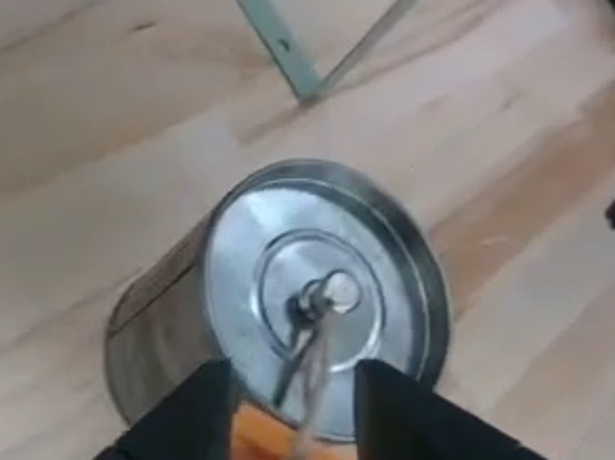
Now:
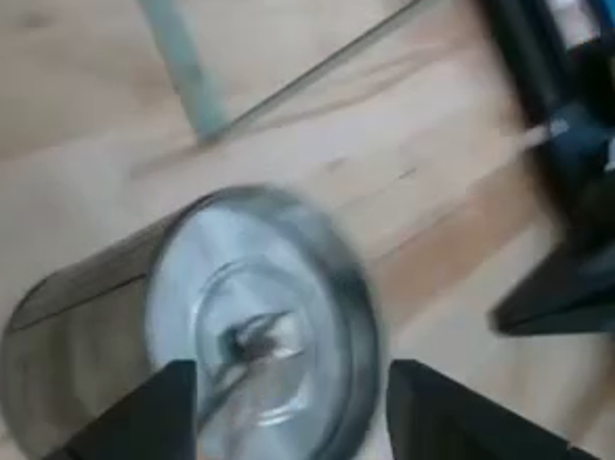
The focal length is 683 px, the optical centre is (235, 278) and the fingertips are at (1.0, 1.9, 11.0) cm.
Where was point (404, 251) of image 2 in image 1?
[518, 174]
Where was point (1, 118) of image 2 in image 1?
[123, 111]
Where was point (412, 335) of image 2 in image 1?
[539, 251]
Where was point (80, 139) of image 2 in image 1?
[193, 118]
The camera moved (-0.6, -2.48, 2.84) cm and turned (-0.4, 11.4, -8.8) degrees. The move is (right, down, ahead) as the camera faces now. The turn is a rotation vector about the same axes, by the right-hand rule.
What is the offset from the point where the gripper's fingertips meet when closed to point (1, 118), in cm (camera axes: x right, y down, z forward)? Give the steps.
Match in image 1: (123, 111)
Lens distortion: small
With the camera's turn undone = (123, 111) rotated by (0.4, -11.4, 8.8) degrees = (6, 71)
Parallax in y = 71 − 118 = -47 px
Pixels from centre = 71 − 278 = -207 px
Depth = (focal length × move down − pixels from centre × move ahead) / parallax = (683 × (-2.48) − (-207) × 2.84) / (-47) = (-1693.84 − (-587.88)) / (-47) = -1105.96 / (-47) = 23.5 cm
Right of the camera = (x − centre x) × depth / focal length = (1 − 235) × 23.5 / 683 = -8.1 cm
Down from the camera = (y − centre y) × depth / focal length = (118 − 278) × 23.5 / 683 = -5.5 cm
Offset = (right, down, depth) − fingertips = (-8.1, -5.5, 23.5) − (1.0, 1.9, 11.0) = (-9.1, -7.4, 12.5) cm
Would closing now pinch that exact spot? no
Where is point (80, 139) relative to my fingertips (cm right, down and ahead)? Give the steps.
Match in image 1: (193, 118)
Lens distortion: small
With the camera's turn undone = (193, 118) rotated by (0.4, -11.4, 8.8) degrees = (80, 93)
Parallax in y = 93 − 139 = -46 px
Pixels from centre = 93 − 278 = -185 px
Depth = (focal length × move down − pixels from centre × move ahead) / parallax = (683 × (-2.48) − (-185) × 2.84) / (-46) = (-1693.84 − (-525.4)) / (-46) = -1168.44 / (-46) = 25.4 cm
Right of the camera = (x − centre x) × depth / focal length = (80 − 235) × 25.4 / 683 = -5.8 cm
Down from the camera = (y − centre y) × depth / focal length = (139 − 278) × 25.4 / 683 = -5.2 cm
Offset = (right, down, depth) − fingertips = (-5.8, -5.2, 25.4) − (1.0, 1.9, 11.0) = (-6.8, -7.1, 14.4) cm
Would closing now pinch that exact spot? no
